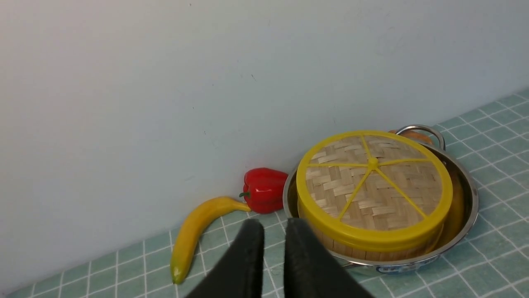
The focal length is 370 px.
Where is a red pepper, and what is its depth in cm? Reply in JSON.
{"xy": [265, 180], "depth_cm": 62.3}
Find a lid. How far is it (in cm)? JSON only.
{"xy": [375, 183], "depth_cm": 52.3}
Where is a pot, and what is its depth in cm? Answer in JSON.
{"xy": [366, 267], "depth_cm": 47.5}
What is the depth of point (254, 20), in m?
0.530
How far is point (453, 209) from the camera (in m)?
0.530
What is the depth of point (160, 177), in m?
0.615
